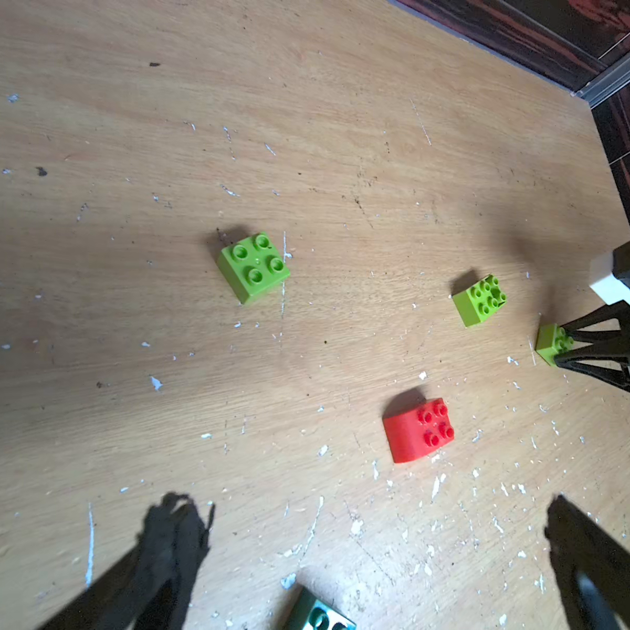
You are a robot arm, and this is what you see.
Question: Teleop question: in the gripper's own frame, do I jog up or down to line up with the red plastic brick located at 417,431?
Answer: Down.

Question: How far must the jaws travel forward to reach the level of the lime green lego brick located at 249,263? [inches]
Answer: 5.9 inches.

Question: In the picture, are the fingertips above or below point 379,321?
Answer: Below.

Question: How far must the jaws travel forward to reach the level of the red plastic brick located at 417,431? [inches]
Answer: 5.2 inches.

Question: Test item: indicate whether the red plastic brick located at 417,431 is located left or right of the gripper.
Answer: Right.

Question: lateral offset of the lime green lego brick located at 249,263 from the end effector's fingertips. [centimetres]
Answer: Left by 7.4 centimetres.

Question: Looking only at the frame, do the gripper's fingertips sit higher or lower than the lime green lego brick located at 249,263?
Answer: Lower.

